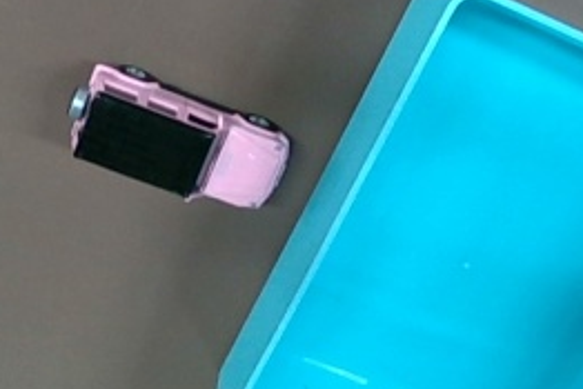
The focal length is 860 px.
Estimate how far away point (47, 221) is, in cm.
54.9
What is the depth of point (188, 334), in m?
0.57
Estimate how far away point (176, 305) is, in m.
0.57
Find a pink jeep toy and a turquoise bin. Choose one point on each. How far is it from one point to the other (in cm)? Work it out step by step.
Pink jeep toy: at (145, 130), depth ≈ 48.1 cm
Turquoise bin: at (550, 245), depth ≈ 54.2 cm
Gap across the image ≈ 26.2 cm
Depth gap = 54.2 − 48.1 = 6.1 cm
Distance = √(gap across the image² + depth gap²) = √(26.2² + 6.1²) = 26.9 cm
